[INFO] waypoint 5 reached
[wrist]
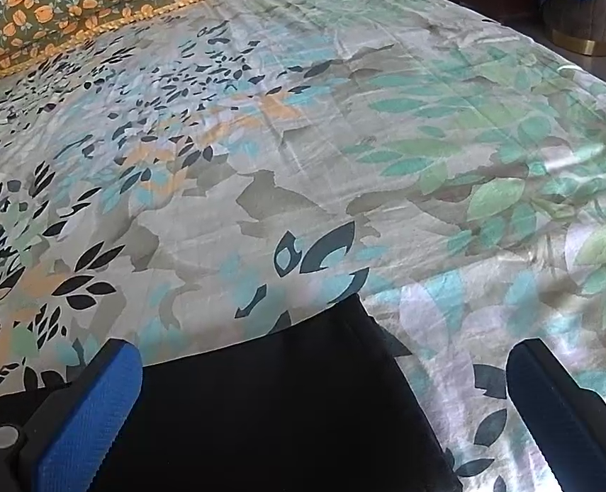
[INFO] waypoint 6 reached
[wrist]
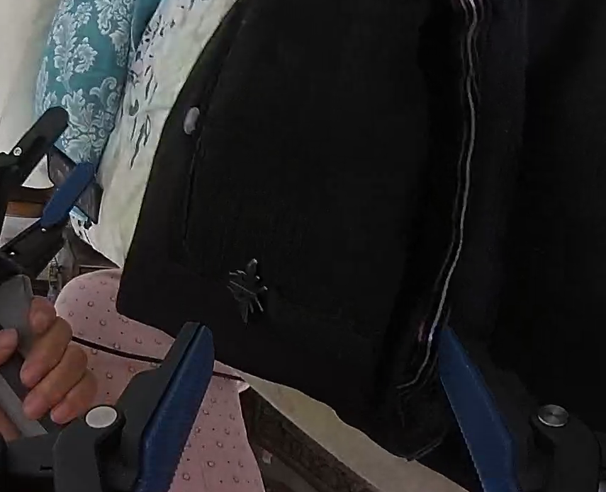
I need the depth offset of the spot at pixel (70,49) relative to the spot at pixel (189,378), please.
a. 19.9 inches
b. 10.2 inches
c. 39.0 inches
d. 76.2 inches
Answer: a
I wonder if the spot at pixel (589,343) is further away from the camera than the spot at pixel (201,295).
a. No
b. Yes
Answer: a
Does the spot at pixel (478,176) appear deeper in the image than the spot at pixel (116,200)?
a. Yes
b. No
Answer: b
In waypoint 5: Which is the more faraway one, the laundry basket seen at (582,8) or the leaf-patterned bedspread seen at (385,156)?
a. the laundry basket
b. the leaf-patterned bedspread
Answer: a
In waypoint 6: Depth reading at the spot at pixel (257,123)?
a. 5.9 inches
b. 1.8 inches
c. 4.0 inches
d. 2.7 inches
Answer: a
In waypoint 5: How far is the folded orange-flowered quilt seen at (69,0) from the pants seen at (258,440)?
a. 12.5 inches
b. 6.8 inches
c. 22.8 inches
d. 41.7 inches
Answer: d
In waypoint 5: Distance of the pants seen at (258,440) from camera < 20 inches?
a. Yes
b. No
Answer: a
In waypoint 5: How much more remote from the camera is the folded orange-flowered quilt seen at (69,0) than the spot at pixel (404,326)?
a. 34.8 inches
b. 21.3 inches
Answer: b
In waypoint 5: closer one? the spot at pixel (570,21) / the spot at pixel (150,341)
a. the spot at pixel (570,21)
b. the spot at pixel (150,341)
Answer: b
